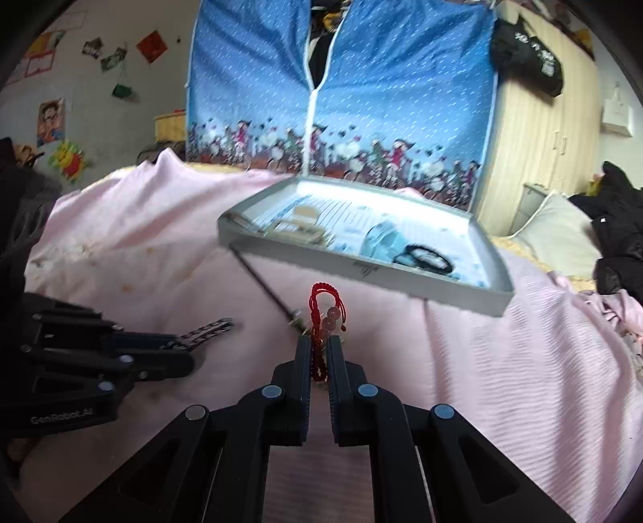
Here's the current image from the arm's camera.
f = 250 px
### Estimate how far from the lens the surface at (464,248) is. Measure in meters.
0.331 m

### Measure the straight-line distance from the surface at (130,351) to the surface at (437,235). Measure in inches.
15.6 in

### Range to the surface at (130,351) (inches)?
4.1 in

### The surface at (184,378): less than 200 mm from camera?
yes

